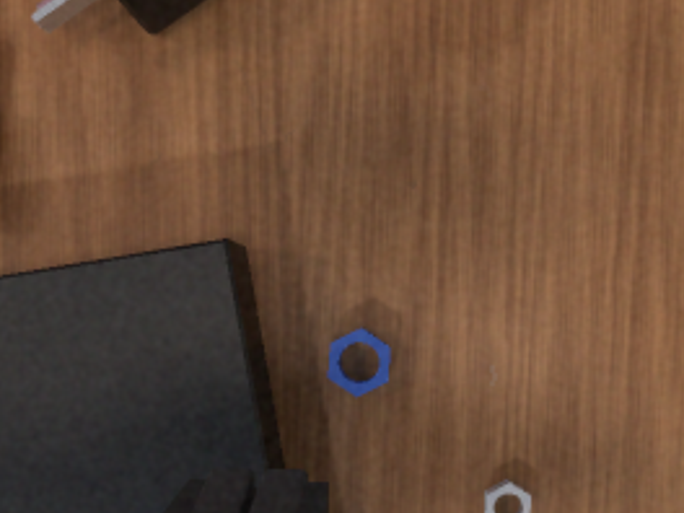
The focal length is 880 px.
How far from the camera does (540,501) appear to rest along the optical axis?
0.618 feet

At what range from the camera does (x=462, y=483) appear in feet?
0.623

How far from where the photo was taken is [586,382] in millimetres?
190

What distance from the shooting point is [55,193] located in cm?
20.1

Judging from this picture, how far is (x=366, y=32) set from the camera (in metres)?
0.199

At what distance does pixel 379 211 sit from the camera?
19.6cm

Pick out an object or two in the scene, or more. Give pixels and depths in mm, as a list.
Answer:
- nut [338, 364]: 187 mm
- box [11, 449]: 175 mm
